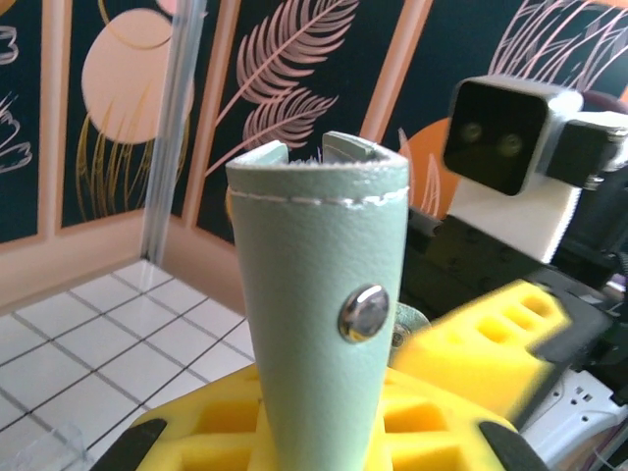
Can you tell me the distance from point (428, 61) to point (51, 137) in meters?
0.643

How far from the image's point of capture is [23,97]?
58.1 cm

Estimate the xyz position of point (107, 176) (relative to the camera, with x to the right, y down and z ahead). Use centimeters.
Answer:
(-41.4, -12.5, 78.1)

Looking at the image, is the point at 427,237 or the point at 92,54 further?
the point at 92,54

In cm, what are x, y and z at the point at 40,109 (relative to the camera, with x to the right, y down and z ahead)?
(-43.0, -20.4, 60.9)

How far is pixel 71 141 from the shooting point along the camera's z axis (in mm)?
680

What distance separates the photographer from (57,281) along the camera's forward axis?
2.524 ft

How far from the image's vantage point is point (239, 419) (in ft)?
0.227

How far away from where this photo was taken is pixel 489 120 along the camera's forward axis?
156 mm

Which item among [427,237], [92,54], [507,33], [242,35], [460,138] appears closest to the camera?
[460,138]

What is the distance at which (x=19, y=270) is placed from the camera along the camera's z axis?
2.263ft

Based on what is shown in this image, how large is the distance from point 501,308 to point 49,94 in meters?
0.729

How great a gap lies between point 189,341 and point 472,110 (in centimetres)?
69.3

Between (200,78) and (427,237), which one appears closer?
(427,237)

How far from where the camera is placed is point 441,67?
2.083 feet

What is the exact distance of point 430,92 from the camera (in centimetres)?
65.1

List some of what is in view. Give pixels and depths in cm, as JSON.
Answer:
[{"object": "card holder", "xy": [316, 285], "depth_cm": 4.3}]

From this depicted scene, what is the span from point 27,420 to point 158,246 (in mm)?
510
